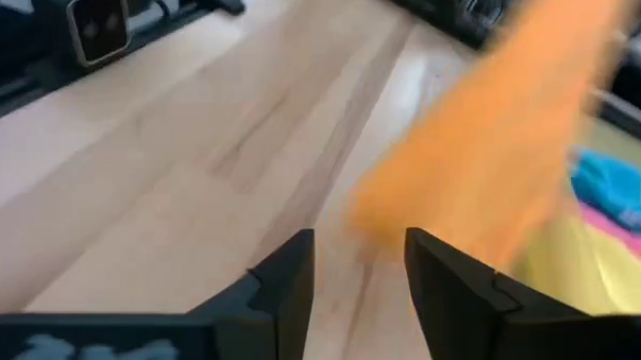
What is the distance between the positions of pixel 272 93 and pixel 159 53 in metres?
0.092

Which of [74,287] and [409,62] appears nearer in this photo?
[74,287]

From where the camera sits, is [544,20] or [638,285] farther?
[638,285]

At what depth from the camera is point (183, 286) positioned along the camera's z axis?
0.174 m

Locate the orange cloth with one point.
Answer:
(494, 150)

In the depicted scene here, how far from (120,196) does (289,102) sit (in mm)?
152

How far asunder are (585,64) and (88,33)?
0.268 metres

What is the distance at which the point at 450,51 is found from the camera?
0.493 m

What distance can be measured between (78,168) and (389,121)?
0.249 m

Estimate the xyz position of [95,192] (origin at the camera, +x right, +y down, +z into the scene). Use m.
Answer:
(-0.122, 0.007, 0.187)

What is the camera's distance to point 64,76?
22.4cm

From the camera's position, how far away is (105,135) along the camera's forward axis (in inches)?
8.31

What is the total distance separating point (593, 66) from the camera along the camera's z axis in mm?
143

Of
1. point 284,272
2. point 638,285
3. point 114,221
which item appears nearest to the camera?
point 284,272

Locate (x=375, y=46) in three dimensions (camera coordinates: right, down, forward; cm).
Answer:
(6.7, -16.2, 41.8)

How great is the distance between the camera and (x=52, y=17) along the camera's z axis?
20.1 cm

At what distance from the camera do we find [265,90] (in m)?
0.292

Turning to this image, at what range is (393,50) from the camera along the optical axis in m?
0.430
